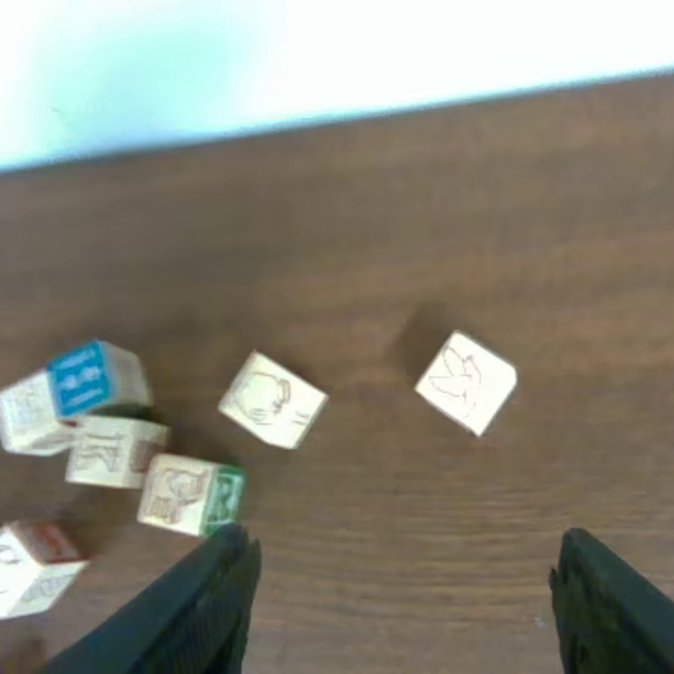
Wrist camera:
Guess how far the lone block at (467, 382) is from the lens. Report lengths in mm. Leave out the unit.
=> 250
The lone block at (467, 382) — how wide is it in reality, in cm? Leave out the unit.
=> 3.4
